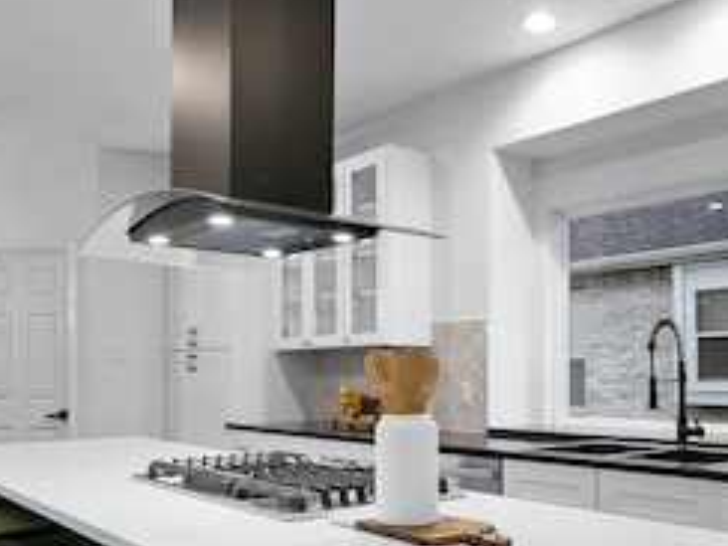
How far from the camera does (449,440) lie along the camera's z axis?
3.64 metres

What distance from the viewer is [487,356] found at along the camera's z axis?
4018 mm

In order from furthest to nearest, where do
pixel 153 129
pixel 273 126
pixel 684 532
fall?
pixel 153 129
pixel 273 126
pixel 684 532

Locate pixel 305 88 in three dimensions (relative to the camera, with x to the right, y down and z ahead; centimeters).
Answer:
(-14, -46, 222)

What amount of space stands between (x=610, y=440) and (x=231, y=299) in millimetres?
2522

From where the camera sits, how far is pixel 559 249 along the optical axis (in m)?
4.22

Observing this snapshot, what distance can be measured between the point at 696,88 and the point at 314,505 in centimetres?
234

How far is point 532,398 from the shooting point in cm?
401

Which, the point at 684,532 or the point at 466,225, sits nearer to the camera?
the point at 684,532

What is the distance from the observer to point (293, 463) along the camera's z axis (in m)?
2.20

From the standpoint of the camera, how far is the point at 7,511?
8.57 feet

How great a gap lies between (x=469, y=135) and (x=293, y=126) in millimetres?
2231

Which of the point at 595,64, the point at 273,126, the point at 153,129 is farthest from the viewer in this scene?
the point at 153,129

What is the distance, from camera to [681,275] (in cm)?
418

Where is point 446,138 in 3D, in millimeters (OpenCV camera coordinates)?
(430, -665, 4410)

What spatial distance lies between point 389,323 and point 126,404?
2.43m

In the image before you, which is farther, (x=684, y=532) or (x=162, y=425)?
(x=162, y=425)

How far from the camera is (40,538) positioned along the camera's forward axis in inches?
91.0

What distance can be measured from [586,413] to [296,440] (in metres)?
1.47

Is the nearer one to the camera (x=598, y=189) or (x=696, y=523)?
(x=696, y=523)

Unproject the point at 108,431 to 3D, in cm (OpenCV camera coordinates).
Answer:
(-171, 109, 571)

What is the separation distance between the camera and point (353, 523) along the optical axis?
1576 mm

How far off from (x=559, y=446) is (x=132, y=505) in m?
2.07
